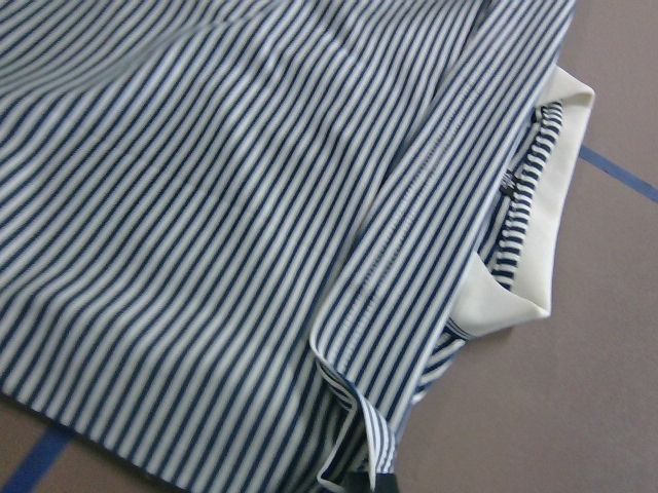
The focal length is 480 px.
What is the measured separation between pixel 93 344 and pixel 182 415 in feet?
0.15

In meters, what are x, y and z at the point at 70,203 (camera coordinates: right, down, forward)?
(-0.114, -0.018, 0.209)

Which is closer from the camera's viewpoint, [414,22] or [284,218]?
[284,218]

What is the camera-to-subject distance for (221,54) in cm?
25.0

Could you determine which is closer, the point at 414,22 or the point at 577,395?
the point at 577,395

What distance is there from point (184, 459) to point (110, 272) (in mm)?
83

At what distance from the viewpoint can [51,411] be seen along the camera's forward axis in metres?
0.18

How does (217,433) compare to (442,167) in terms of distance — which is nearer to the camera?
(217,433)

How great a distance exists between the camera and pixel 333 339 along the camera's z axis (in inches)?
8.17

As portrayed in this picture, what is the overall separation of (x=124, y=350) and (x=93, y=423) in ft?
0.10

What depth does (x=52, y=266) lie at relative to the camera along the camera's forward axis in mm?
198

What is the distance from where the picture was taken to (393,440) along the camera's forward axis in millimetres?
187

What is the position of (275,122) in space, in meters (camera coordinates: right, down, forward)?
(-0.029, -0.063, 0.246)

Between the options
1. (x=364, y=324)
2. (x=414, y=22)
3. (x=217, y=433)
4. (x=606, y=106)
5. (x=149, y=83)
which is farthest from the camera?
(x=606, y=106)

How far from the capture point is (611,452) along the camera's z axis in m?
0.23

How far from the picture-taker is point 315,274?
220 millimetres

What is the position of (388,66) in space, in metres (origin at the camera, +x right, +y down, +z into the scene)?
(0.033, -0.104, 0.275)

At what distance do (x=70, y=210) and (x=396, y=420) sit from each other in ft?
0.55

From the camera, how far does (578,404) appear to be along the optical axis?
23.6 centimetres

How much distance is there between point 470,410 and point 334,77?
185 mm

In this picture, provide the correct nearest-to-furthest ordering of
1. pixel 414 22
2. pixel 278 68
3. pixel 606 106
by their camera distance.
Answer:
pixel 278 68
pixel 414 22
pixel 606 106

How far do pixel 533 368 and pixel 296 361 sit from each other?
0.397ft

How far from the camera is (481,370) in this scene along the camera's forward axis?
0.23 m
